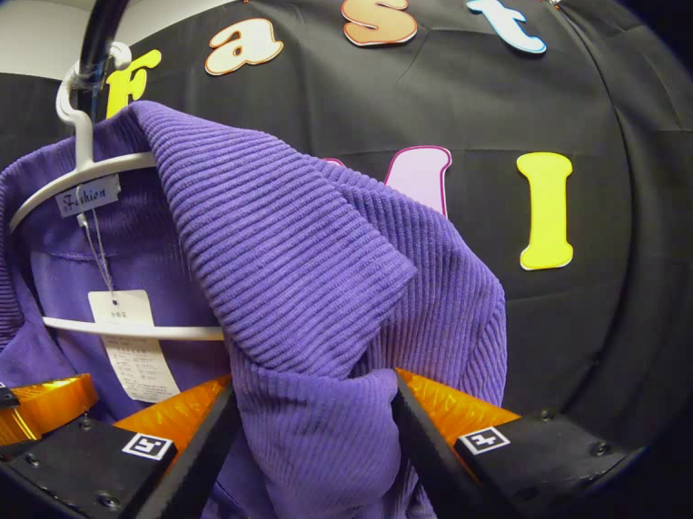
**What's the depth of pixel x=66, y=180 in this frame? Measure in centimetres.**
It's roughly 9.1 centimetres from the lens.

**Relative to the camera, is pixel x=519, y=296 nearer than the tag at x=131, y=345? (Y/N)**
N

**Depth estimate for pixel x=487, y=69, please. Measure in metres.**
Around 0.501 metres.

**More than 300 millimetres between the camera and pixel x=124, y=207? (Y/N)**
N

